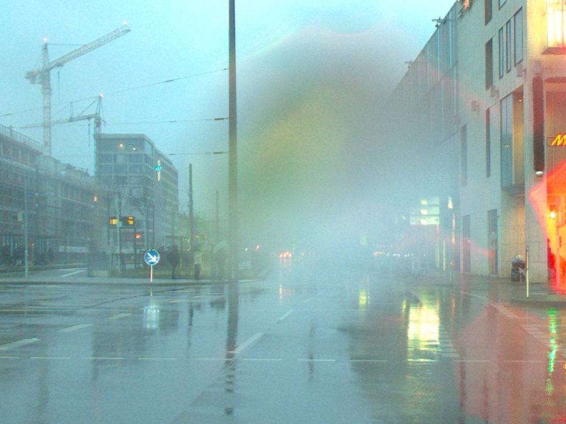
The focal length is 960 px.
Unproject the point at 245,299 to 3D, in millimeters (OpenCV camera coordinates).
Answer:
(-2041, 4573, 52647)

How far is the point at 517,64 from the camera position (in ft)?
147

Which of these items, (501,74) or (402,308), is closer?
(501,74)

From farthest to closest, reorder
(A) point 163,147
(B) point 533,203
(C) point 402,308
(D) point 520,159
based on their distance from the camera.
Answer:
1. (C) point 402,308
2. (D) point 520,159
3. (B) point 533,203
4. (A) point 163,147

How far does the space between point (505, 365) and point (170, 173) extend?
70.5ft

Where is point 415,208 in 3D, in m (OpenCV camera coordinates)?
(7.86, -0.22, 56.51)

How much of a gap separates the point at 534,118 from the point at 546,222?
4.74 meters

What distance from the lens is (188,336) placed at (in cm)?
3960

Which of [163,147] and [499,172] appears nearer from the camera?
[163,147]

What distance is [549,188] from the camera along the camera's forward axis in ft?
158

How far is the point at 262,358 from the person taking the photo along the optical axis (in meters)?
13.0

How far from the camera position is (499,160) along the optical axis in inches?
2001

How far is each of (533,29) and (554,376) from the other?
1545 inches

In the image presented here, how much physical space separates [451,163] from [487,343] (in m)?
10.3

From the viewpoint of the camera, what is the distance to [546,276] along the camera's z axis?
44.3 m

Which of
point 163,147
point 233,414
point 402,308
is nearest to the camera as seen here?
point 233,414

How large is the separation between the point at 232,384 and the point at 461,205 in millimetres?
52507

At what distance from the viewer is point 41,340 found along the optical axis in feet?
49.5

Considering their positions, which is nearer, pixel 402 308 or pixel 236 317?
pixel 236 317

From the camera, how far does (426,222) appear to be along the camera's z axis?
185 feet

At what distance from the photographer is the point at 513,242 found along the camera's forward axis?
50327mm

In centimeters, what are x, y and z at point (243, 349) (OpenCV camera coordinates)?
(-59, 196, 1428)

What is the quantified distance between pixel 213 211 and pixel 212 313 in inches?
159
